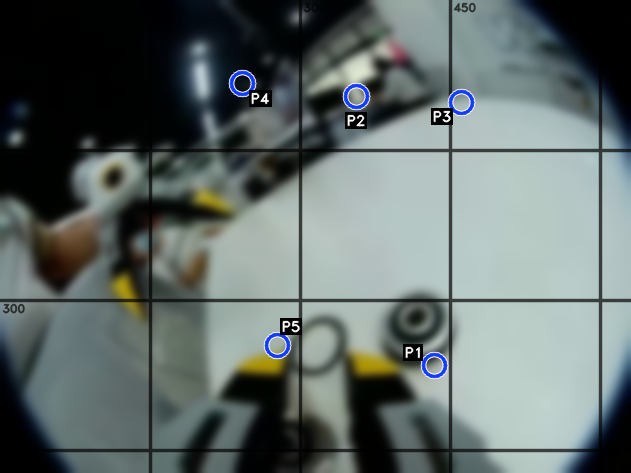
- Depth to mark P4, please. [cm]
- 56.7 cm
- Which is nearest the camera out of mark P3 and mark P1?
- mark P1
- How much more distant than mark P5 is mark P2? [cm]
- 257.8 cm
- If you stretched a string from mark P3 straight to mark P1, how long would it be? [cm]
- 92.6 cm
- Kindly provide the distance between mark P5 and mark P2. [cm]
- 374.7 cm
